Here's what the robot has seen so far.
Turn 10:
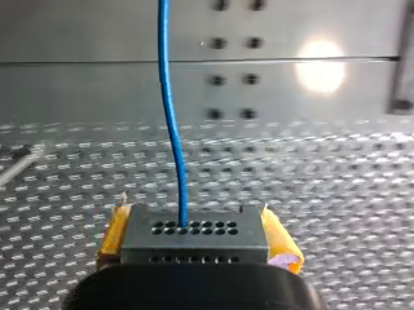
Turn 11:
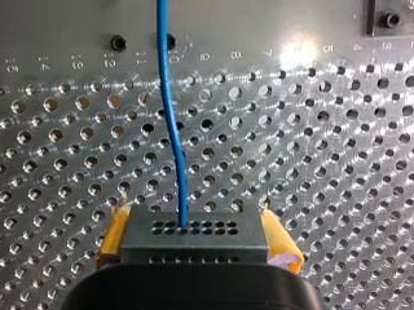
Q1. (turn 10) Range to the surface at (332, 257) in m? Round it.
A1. Approx. 0.40 meters.

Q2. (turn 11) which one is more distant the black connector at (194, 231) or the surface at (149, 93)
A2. The surface at (149, 93).

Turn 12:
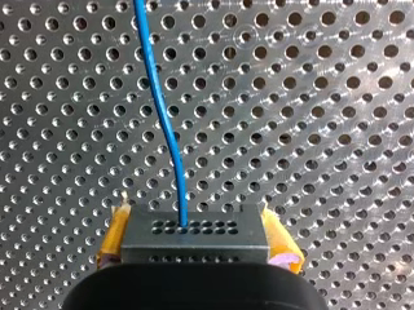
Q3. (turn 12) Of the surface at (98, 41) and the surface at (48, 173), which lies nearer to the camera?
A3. The surface at (98, 41).

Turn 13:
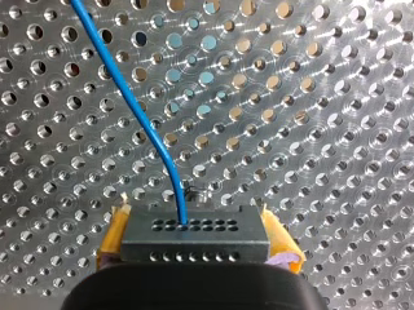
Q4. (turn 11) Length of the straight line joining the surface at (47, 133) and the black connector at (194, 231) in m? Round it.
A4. Approx. 0.18 meters.

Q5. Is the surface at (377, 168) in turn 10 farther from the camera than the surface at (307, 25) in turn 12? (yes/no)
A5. Yes.

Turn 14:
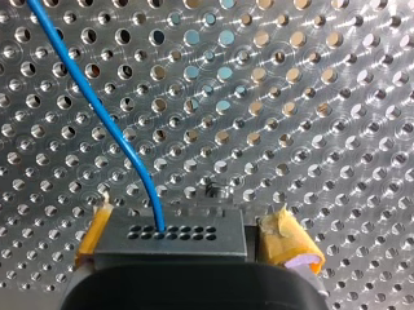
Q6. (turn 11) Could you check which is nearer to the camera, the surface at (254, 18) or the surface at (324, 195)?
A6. The surface at (254, 18).

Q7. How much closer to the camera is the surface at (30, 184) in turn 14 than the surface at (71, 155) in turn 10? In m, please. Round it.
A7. 0.09 meters.

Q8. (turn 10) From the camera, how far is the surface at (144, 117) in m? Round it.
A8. Approx. 0.35 meters.

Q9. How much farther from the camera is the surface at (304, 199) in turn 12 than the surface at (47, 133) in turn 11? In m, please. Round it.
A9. 0.05 meters.

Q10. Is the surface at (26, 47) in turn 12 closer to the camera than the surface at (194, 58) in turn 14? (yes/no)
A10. No.

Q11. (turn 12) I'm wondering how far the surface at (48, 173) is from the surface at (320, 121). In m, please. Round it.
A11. Approx. 0.21 meters.

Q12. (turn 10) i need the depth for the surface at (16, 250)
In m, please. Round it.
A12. Approx. 0.37 meters.

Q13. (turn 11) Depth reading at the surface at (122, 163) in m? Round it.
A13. Approx. 0.27 meters.

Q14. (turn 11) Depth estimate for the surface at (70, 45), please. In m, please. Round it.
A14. Approx. 0.24 meters.

